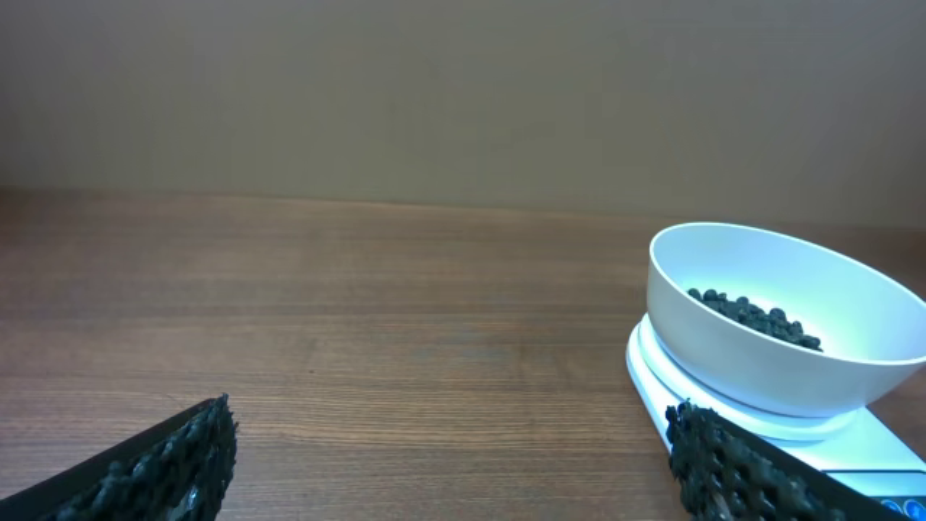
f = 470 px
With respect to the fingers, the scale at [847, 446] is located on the right.
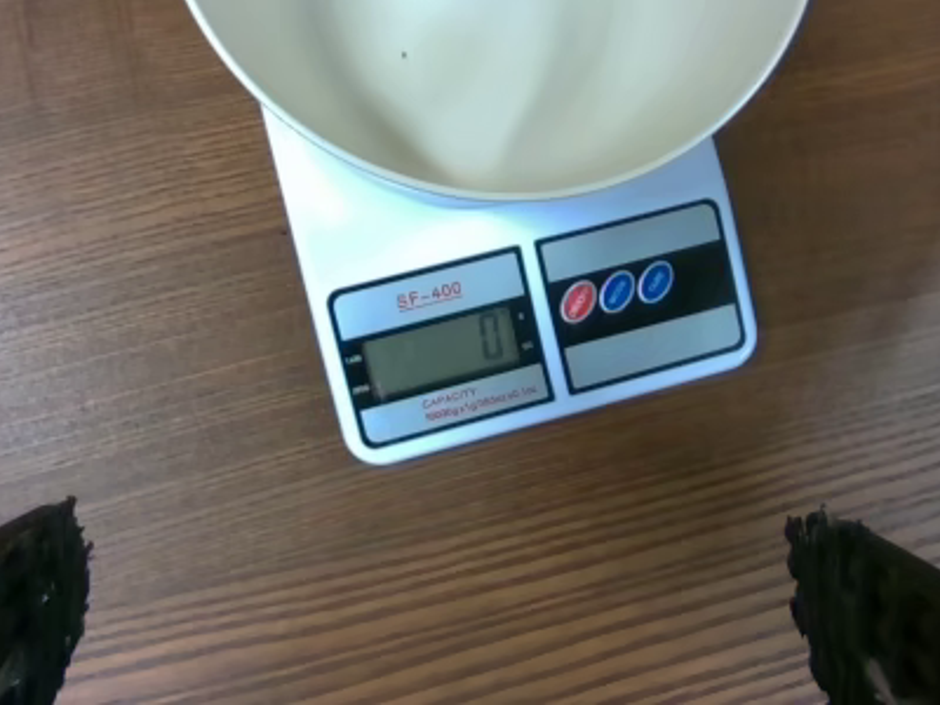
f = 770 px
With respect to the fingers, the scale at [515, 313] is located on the right.
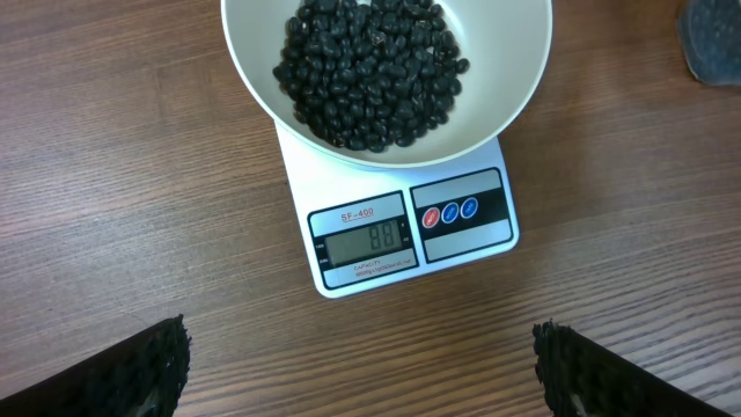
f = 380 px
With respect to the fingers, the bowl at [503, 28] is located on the right.
